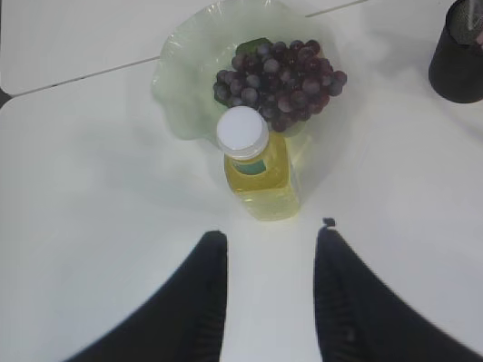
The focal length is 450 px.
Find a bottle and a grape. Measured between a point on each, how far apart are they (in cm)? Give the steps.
Bottle: at (258, 167), depth ≈ 38.5 cm
Grape: at (310, 86), depth ≈ 47.2 cm
Difference in the image plane ≈ 9.8 cm
Depth difference = 47.2 - 38.5 = 8.7 cm
Total distance = √(difference in the image plane² + depth difference²) = √(9.8² + 8.7²) = 13.1 cm
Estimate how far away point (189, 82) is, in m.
0.600
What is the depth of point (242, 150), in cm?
34.8
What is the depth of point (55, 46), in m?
0.688
